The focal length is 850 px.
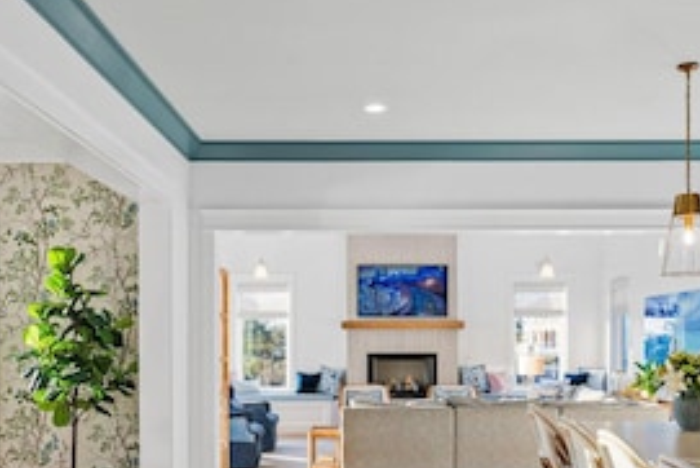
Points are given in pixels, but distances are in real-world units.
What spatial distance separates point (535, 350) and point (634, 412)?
6.17 m

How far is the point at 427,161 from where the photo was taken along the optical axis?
19.9ft

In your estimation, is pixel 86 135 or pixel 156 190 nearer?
pixel 86 135

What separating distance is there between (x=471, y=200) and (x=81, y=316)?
2.77m

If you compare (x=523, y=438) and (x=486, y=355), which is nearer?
(x=523, y=438)

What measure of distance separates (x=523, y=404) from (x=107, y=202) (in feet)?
12.3

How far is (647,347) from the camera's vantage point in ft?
37.8

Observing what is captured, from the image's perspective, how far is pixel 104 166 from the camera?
4511 mm

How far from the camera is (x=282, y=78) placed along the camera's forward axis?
4.67m

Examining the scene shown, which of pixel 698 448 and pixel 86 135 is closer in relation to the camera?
pixel 698 448

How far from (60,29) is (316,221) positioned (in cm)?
281

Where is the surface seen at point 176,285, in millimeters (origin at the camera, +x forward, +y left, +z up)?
(5731, 1158, -360)

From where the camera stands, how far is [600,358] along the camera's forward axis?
12675mm

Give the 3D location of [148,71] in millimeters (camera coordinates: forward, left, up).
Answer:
(4552, 1033, 817)

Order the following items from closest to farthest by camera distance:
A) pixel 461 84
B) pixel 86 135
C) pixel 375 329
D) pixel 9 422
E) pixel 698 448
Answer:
pixel 698 448 → pixel 86 135 → pixel 461 84 → pixel 9 422 → pixel 375 329

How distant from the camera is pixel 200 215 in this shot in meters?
6.07

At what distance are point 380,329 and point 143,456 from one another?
6641 millimetres

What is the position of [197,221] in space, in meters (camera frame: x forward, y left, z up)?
(6.07, 1.07, 0.07)

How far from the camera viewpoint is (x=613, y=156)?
6.02m

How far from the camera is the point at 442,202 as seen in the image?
19.8ft

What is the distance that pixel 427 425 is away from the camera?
22.8 feet

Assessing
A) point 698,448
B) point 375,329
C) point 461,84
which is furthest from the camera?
point 375,329

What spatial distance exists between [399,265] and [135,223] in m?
6.32
